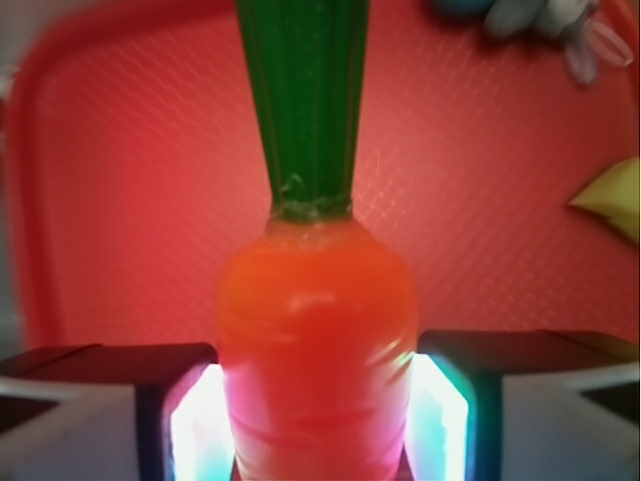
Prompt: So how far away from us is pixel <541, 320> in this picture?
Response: About 19.0 cm from the camera.

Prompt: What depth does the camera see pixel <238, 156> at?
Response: Close to 19.9 cm.

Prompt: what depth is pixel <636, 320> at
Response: Roughly 18.6 cm from the viewpoint.

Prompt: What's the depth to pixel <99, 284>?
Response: That's 20.7 cm.

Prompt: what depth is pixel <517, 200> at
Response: The depth is 18.9 cm.

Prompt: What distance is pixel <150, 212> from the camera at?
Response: Somewhere near 20.3 cm.

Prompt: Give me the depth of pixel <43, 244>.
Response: Roughly 20.7 cm from the viewpoint.

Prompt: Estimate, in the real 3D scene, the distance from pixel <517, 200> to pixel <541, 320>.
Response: Roughly 7.3 cm.

